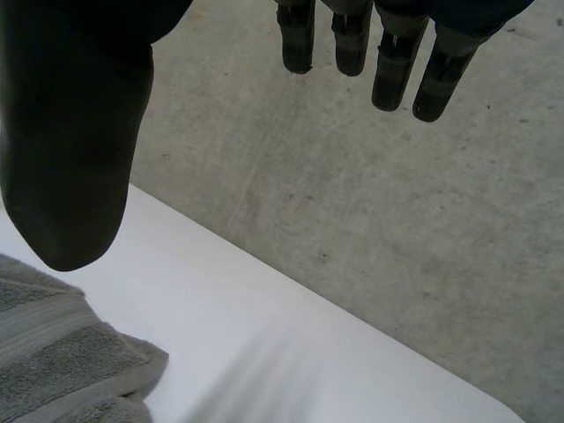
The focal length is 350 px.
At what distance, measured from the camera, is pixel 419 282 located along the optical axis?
2.108ft

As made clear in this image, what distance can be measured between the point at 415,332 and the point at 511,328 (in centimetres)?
16.0

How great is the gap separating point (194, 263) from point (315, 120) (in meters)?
0.350

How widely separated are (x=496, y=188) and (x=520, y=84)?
0.560 ft

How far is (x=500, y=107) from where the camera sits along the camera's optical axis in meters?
0.569

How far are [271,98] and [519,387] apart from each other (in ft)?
2.290

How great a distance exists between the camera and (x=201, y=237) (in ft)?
2.344

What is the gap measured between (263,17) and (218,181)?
0.341 meters

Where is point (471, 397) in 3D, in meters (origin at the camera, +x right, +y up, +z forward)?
(0.325, -0.321, 0.582)

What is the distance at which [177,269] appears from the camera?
1.878 feet

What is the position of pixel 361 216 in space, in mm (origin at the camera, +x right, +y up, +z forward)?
(158, -15, 663)

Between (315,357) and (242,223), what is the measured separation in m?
0.327

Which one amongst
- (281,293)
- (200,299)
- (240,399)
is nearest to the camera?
(240,399)

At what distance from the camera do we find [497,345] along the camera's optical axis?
0.611 m

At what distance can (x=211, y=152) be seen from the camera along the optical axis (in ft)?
2.460

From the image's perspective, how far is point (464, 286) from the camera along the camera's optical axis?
61.8cm

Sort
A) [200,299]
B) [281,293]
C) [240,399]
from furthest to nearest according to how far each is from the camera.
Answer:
[281,293] > [200,299] > [240,399]

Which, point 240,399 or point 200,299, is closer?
point 240,399

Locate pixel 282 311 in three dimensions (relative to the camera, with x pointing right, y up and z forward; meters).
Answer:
(0.006, -0.174, 0.588)

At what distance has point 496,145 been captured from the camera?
0.578m

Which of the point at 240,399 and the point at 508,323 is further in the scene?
the point at 508,323

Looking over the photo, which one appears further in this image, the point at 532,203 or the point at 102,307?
the point at 532,203

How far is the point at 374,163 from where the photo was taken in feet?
2.114
